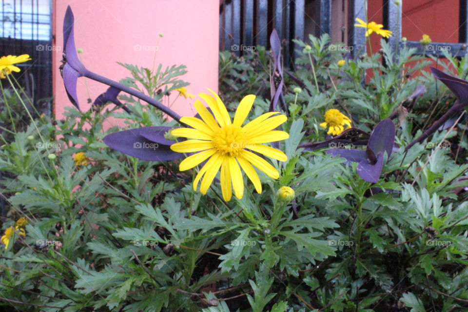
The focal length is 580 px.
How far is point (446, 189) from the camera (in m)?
0.33
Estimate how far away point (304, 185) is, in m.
0.30
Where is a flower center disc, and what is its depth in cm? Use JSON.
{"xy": [229, 140], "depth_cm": 27.7}
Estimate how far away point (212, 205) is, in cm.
34.8
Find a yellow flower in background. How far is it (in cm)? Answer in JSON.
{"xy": [229, 145], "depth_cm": 27.7}
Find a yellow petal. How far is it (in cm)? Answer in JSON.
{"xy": [225, 180], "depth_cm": 27.4}
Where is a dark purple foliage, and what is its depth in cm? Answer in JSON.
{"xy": [144, 144], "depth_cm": 30.6}
